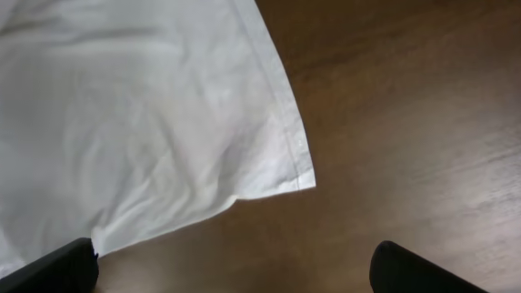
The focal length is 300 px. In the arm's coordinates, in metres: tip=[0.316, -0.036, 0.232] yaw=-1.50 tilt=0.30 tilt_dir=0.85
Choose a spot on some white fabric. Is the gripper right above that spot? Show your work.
White fabric: at (124, 125)
Going straight down, the gripper lands at: (281, 131)
Error right in the picture: about -0.193 m
Error up in the picture: about 0.001 m
Picture right, in the arm's axes = (cos(yaw), sin(yaw)) = (cos(-1.50), sin(-1.50)) = (0.071, -0.997)
Picture up, in the arm's axes = (-sin(yaw), cos(yaw)) = (0.997, 0.071)
Move = error right * picture right + error up * picture up = -0.193 * (0.071, -0.997) + 0.001 * (0.997, 0.071) = (-0.013, 0.192) m
Goal = tip + move = (0.316, -0.036) + (-0.013, 0.192) = (0.303, 0.156) m
Length of the move = sqrt((-0.013)^2 + 0.192^2) = 0.192 m
Lined up (within 0.02 m)? 0.192 >= 0.02, so no
